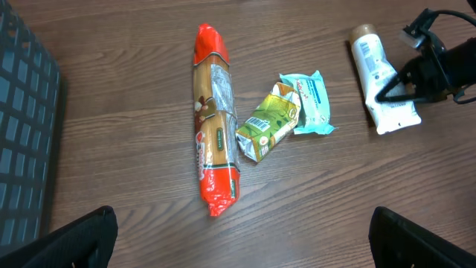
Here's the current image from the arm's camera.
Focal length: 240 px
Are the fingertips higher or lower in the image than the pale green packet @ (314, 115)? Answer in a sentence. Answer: In the image, the fingertips appear lower than the pale green packet @ (314, 115).
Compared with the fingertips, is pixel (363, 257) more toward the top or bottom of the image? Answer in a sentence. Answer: Pixel (363, 257) is nearer the bottom of the image than the fingertips.
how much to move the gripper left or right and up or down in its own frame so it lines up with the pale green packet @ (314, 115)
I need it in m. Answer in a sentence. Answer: Move 0.123 m to the right and 0.072 m down.
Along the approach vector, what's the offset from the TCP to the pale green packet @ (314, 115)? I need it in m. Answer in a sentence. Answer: It's 0.293 m.
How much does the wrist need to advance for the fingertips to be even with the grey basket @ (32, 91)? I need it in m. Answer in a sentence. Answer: That'd be 0.222 m.
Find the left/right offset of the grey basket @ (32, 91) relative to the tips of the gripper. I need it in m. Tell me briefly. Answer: Just about 0.260 m to the left.
